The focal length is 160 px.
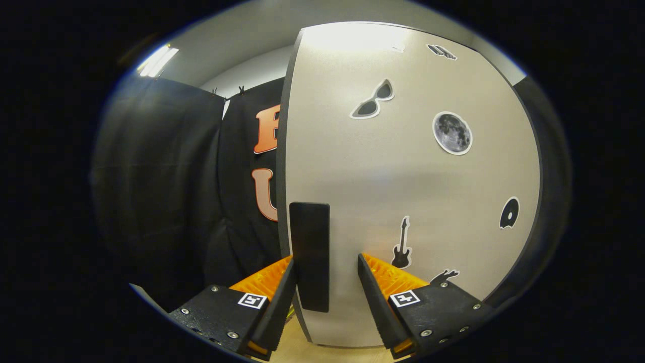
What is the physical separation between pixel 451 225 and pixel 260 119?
82.1 centimetres

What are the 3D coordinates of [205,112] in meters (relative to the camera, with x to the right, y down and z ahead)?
(-0.697, -0.501, 0.658)

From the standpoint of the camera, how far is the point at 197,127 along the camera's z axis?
629 mm

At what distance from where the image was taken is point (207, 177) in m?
0.712

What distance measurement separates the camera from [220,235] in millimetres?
732

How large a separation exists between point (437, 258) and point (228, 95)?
4.080 ft

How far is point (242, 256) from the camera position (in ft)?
2.482

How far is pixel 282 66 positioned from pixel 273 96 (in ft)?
0.938

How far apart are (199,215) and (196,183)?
188mm

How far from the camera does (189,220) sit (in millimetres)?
617

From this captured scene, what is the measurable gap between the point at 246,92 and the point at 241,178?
58.9cm

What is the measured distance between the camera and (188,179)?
61.6 centimetres

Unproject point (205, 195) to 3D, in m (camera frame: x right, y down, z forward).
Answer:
(-0.641, 0.046, 0.699)

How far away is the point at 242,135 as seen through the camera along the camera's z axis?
716 millimetres

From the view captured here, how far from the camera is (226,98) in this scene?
76.0 cm

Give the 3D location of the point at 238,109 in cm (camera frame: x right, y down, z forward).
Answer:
(-49.3, -50.5, 72.5)

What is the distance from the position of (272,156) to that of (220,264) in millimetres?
745

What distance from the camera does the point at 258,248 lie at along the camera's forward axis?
2.410ft
